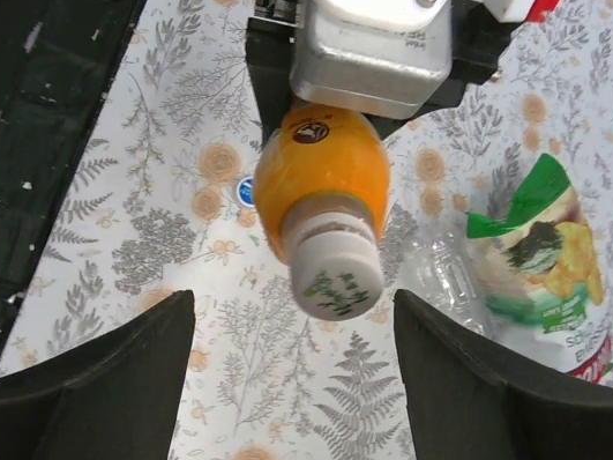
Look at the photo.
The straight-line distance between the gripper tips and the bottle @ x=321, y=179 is 0.045 metres.
